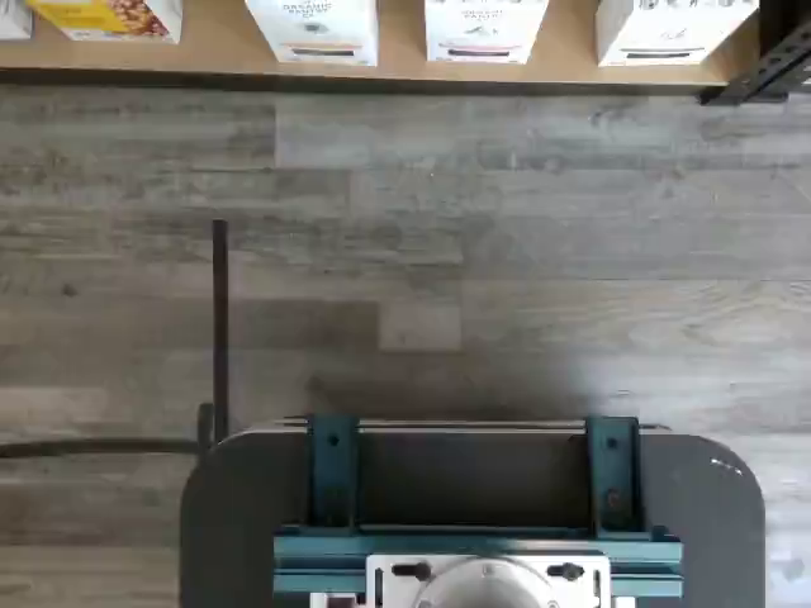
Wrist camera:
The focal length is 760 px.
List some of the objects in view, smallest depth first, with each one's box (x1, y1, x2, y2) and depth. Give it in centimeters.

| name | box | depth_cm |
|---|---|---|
| white box | [597, 0, 759, 66] | 80.0 |
| white box | [425, 0, 549, 63] | 81.4 |
| white box | [246, 0, 378, 66] | 82.5 |
| wooden shelf | [0, 0, 759, 86] | 92.7 |

